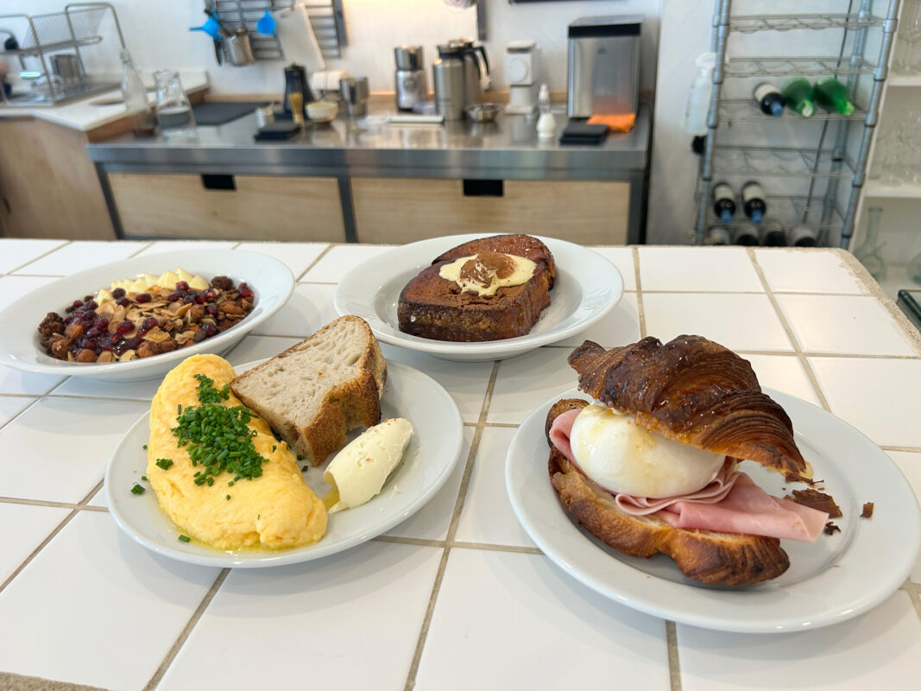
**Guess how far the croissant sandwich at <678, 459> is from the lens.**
Estimated at 52.7 cm.

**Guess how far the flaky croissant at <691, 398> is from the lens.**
Estimated at 51.5 cm.

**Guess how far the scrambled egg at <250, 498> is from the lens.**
Estimated at 54.9 cm.

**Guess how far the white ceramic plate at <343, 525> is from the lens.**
Estimated at 56.0 cm.

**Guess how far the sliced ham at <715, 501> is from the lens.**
Estimated at 53.5 cm.

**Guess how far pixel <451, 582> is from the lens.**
Estimated at 54.8 cm.

